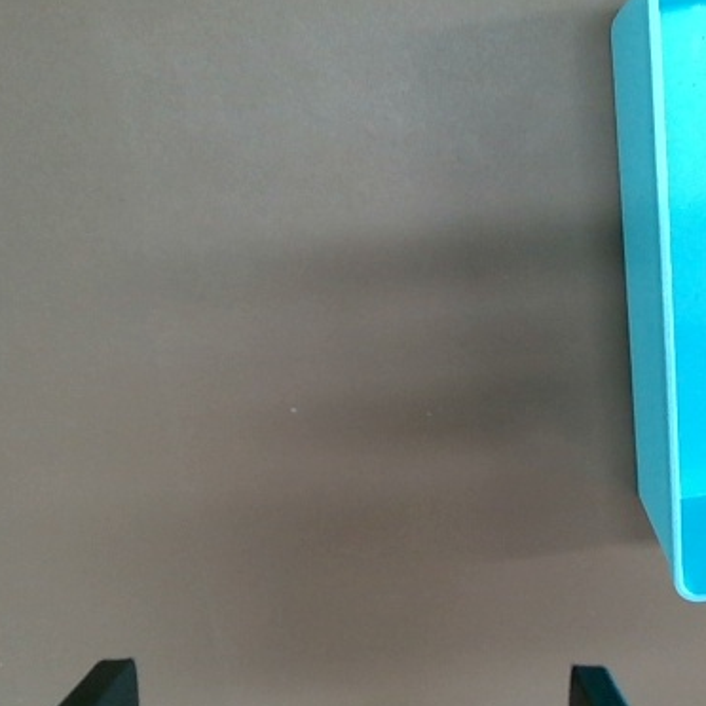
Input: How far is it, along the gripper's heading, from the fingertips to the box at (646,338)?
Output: 252 millimeters.
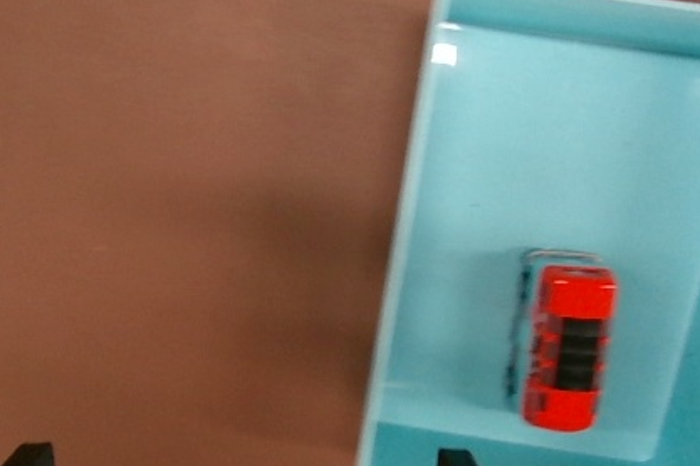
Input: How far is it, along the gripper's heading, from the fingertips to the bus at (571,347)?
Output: 250 millimeters.
